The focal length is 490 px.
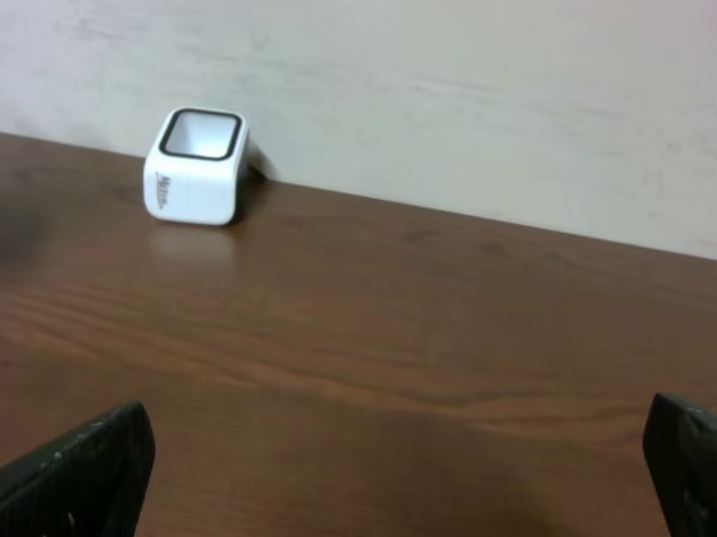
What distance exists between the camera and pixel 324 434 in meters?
0.30

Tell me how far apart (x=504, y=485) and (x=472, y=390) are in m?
0.07

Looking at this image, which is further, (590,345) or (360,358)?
(590,345)

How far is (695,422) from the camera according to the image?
7.7 cm

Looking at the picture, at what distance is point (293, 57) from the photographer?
541 mm

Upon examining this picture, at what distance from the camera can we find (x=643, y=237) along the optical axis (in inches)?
22.92

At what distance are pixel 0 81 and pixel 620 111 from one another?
72.9 centimetres

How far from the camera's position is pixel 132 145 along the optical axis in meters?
0.62

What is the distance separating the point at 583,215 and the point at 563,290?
157 millimetres

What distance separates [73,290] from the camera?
39.0cm

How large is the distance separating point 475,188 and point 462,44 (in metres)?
0.17

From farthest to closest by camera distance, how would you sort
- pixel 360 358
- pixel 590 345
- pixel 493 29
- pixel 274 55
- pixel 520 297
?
pixel 274 55 → pixel 493 29 → pixel 520 297 → pixel 590 345 → pixel 360 358

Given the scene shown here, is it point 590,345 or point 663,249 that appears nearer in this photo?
point 590,345

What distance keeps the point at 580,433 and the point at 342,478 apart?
0.537 feet

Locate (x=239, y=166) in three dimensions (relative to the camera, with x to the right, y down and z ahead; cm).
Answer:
(-11.6, -10.1, 48.9)

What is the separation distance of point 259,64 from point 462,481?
0.48 m

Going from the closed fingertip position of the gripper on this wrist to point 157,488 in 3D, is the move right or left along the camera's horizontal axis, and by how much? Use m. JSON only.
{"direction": "left", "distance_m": 0.110}

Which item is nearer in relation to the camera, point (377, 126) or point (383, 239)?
point (383, 239)

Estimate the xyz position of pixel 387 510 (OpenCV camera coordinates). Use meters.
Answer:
(0.016, 0.130, 0.258)

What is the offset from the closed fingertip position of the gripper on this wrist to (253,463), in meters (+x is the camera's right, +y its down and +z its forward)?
(-0.065, 0.074, 0.180)

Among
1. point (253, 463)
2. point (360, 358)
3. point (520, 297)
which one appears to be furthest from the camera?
point (520, 297)

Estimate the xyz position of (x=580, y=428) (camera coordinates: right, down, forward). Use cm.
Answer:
(15.1, 10.9, 31.8)

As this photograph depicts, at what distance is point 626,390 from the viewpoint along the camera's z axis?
356 millimetres

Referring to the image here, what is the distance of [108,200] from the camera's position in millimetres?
521

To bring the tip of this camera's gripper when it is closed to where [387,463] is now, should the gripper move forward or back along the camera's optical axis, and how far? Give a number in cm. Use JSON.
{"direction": "forward", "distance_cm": 18.8}

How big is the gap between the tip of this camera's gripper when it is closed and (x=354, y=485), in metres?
0.19

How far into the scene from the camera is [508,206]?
0.59 meters
